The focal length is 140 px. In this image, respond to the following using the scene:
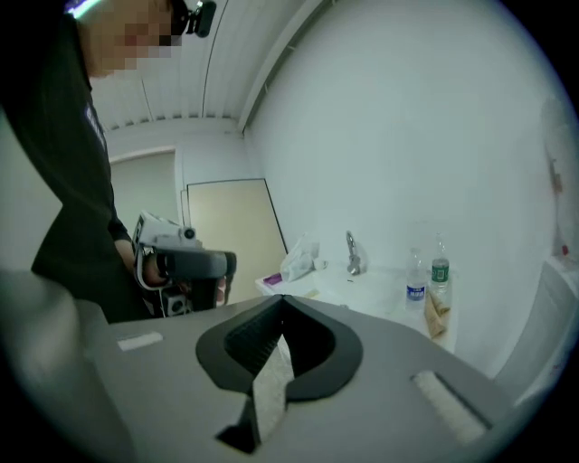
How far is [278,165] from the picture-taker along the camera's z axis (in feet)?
4.268

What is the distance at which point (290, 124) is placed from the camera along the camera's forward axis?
3.359ft

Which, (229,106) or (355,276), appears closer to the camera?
(355,276)

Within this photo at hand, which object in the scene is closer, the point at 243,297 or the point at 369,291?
the point at 369,291

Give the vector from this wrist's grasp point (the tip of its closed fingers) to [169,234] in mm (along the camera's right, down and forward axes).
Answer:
(-168, -44, 60)

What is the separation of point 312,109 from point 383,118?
0.545 meters

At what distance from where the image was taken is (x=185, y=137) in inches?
56.04

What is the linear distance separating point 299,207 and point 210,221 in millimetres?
843

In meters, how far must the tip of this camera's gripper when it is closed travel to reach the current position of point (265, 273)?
1.265

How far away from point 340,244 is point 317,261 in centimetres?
21.0

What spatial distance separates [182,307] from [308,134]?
1.144 meters

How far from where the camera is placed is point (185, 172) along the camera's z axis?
1390 millimetres

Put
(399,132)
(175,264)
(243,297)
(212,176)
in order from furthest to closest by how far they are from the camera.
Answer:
(212,176) > (243,297) > (399,132) > (175,264)

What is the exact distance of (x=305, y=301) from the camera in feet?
0.302

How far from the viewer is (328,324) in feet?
0.209

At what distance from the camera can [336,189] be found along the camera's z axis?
2.650ft

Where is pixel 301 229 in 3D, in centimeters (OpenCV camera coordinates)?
(12.6, 0.3, 117.7)

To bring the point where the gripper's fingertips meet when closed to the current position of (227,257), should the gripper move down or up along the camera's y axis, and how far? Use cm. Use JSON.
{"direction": "up", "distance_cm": 2.5}

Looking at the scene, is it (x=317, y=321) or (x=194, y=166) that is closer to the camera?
(x=317, y=321)

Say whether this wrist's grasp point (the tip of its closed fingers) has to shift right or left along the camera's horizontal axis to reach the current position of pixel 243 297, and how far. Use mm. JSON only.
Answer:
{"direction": "left", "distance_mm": 387}

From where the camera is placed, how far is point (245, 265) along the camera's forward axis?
123.3 centimetres

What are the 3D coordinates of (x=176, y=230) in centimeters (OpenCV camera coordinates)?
(-17.3, 0.2, 18.1)

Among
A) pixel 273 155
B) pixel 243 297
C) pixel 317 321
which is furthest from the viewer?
pixel 273 155

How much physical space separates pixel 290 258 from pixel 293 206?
1.615ft

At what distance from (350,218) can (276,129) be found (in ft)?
3.794

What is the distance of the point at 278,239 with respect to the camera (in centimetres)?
146.0

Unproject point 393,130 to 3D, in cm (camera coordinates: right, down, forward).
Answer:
(48.9, -45.0, 45.0)
